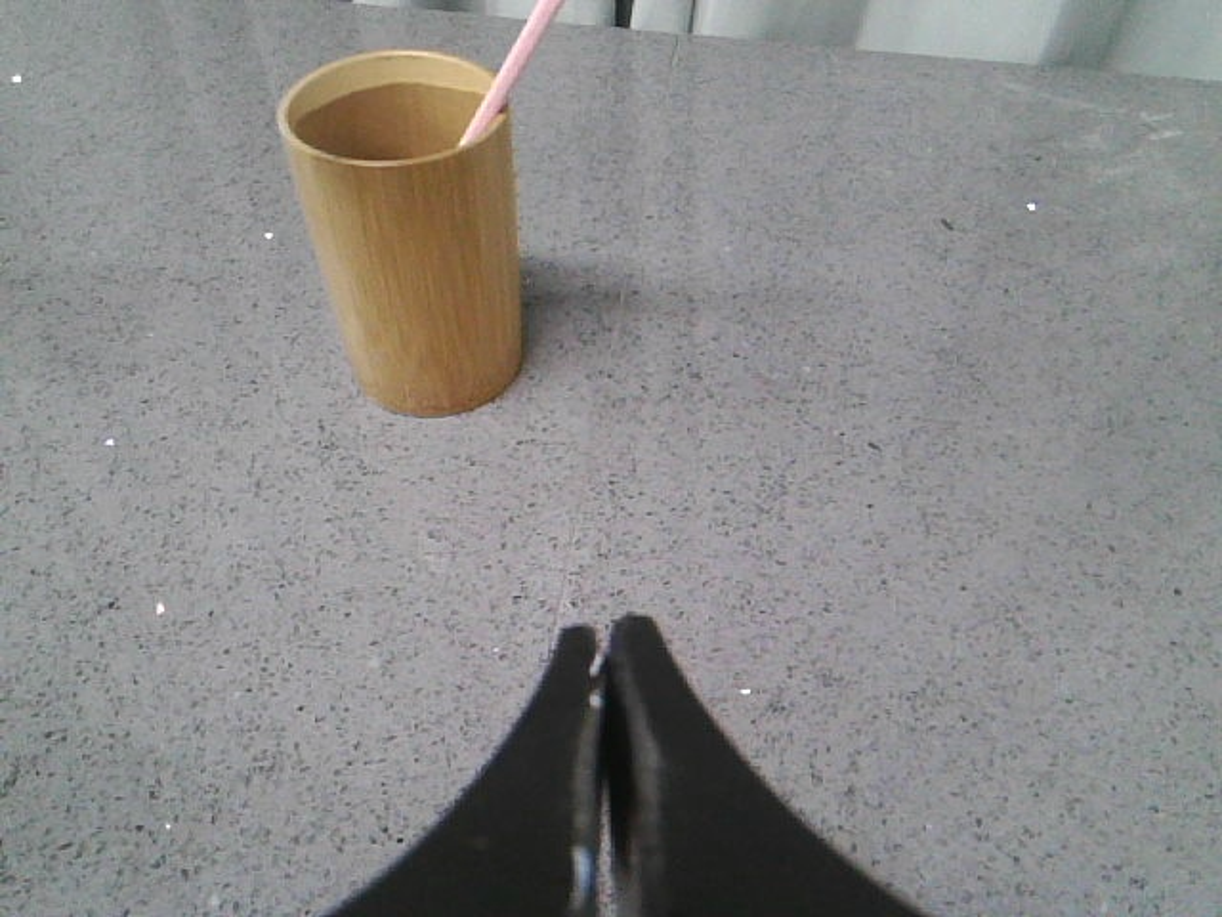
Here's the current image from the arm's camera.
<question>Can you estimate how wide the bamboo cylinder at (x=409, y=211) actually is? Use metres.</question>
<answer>approx. 0.078 m</answer>
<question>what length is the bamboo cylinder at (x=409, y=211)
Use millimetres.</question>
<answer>approx. 146 mm</answer>
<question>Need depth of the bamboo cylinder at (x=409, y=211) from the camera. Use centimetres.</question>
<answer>approx. 33.1 cm</answer>
